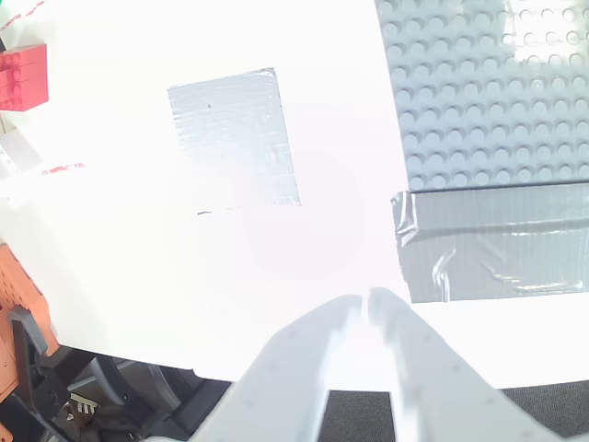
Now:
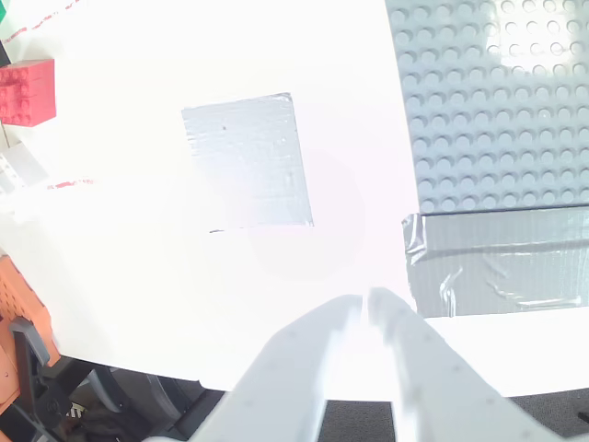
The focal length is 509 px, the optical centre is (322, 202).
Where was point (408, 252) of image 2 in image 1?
[398, 233]
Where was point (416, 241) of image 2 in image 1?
[406, 221]
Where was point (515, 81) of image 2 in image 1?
[505, 50]
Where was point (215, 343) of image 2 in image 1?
[207, 328]
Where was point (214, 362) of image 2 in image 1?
[207, 348]
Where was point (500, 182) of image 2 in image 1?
[492, 157]
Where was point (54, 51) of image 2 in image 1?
[47, 36]
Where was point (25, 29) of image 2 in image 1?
[19, 15]
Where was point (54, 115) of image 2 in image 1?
[47, 99]
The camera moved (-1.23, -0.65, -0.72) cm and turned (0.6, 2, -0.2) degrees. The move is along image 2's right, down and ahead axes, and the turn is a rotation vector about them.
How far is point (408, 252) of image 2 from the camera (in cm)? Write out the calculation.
In image 1: (398, 233)
Lens distortion: small
Without the rotation = (398, 233) rotated by (-0.6, -2, 0.2) degrees = (380, 238)
Parallax in x = 380 - 408 = -28 px
Pixels from centre = 380 - 322 = 58 px
Depth = (focal length × move right - pixels from centre × move ahead) / parallax = (509 × (-1.23) - 58 × (-0.72)) / (-28) = (-626.07 - (-41.76)) / (-28) = -584.31 / (-28) = 20.9 cm
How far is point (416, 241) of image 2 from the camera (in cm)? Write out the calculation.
In image 1: (406, 221)
Lens distortion: small
Without the rotation = (406, 221) rotated by (-0.6, -2, 0.2) degrees = (388, 226)
Parallax in x = 388 - 416 = -28 px
Pixels from centre = 388 - 322 = 66 px
Depth = (focal length × move right - pixels from centre × move ahead) / parallax = (509 × (-1.23) - 66 × (-0.72)) / (-28) = (-626.07 - (-47.52)) / (-28) = -578.55 / (-28) = 20.7 cm
